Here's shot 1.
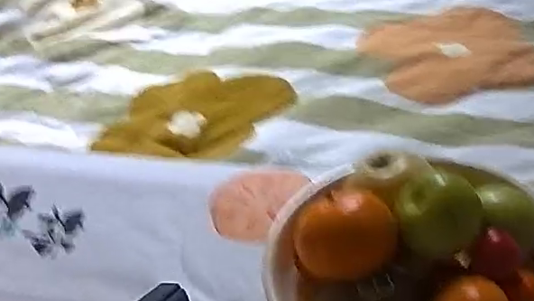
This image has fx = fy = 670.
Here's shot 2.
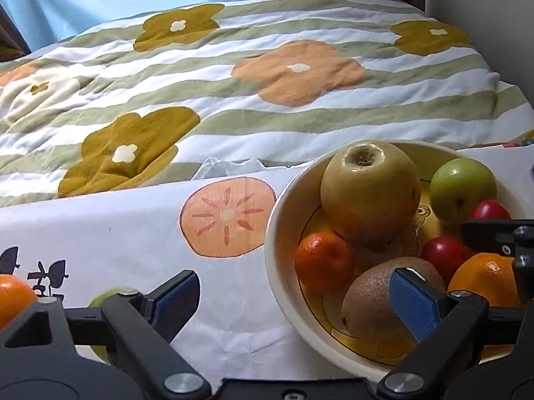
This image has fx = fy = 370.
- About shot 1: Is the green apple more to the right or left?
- right
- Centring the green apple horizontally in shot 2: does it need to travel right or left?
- left
